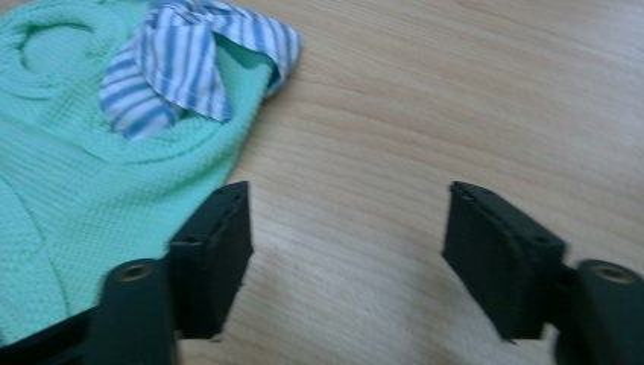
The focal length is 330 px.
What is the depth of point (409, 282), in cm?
11.2
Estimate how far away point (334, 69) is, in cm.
16.5
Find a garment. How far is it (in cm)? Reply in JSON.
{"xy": [101, 193], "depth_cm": 12.9}
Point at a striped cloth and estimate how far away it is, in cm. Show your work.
Position in the image: (161, 81)
Opposite edges: (104, 78), (299, 37)
Span in pixels = √((299 - 104)² + (78 - 37)²) = 199 px
Actual span ≈ 9.0 cm
Depth = focal length · actual span / span in pixels = 330 · 9.0 / 199 = 14.9 cm
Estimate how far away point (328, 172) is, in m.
0.135
